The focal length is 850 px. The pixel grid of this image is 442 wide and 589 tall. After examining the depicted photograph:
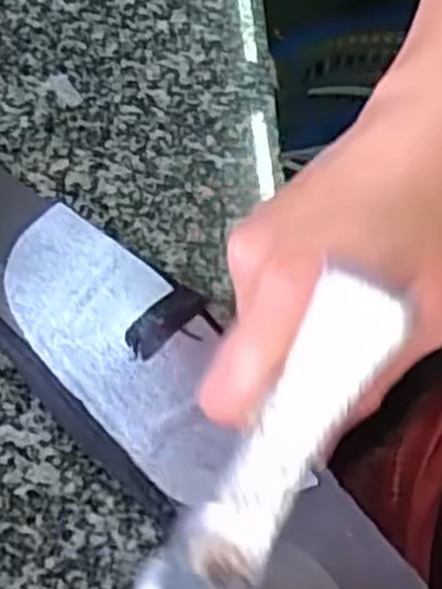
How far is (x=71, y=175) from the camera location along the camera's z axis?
385mm

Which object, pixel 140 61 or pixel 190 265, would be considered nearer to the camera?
pixel 190 265

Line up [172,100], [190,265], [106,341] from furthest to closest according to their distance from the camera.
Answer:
1. [172,100]
2. [190,265]
3. [106,341]

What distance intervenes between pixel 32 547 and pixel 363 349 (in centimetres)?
17.4

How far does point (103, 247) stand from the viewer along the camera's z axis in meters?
0.36

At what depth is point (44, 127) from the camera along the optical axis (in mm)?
396

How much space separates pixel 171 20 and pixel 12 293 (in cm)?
17.9

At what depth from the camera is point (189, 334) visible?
1.077ft

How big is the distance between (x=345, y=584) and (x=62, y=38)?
0.941 ft

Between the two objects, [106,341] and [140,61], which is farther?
[140,61]

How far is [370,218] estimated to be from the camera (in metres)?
0.26

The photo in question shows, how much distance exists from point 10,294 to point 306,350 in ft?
0.62

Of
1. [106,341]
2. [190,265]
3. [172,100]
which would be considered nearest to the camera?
[106,341]

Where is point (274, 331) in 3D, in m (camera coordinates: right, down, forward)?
(0.015, 0.010, 0.247)

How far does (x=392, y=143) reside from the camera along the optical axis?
0.911 ft

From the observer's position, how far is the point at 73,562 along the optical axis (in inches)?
12.23

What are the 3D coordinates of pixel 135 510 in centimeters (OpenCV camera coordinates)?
(-3.3, 8.1, 32.2)

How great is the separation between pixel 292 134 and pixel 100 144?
80.8 centimetres

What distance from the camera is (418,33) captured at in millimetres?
306

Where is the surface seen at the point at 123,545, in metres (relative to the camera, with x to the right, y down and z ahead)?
(-0.037, 0.092, 0.316)

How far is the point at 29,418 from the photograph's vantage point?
0.33 m

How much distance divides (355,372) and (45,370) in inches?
6.42
